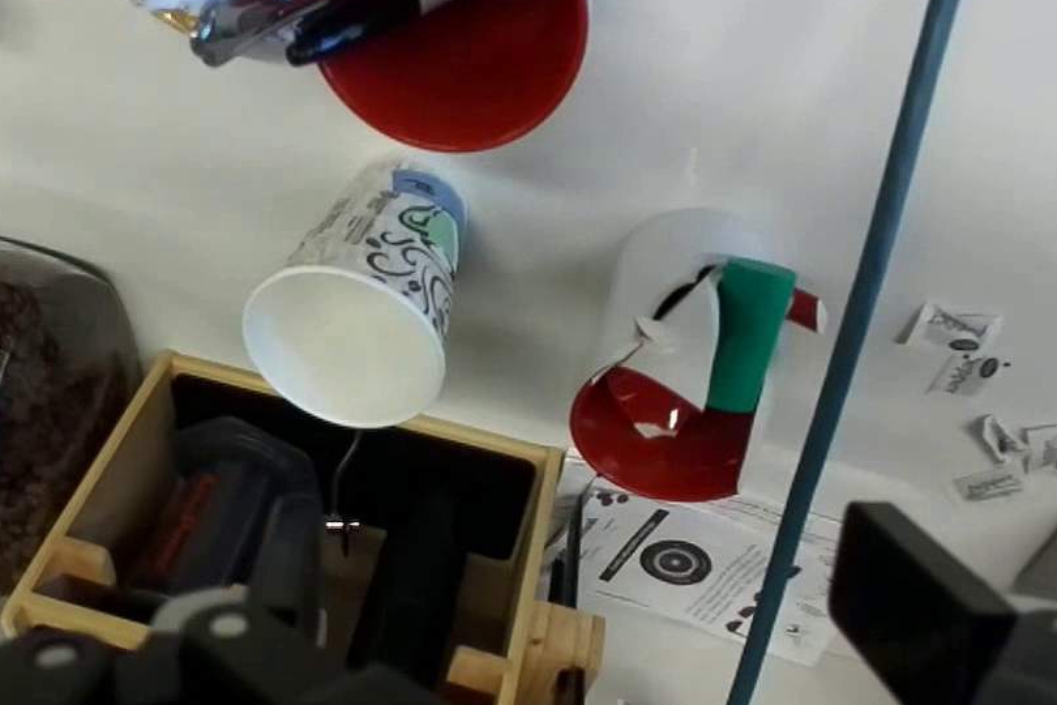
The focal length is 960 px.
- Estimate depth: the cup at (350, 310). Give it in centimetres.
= 39.5
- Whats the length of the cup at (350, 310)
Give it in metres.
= 0.124
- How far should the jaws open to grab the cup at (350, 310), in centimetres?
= 7.7
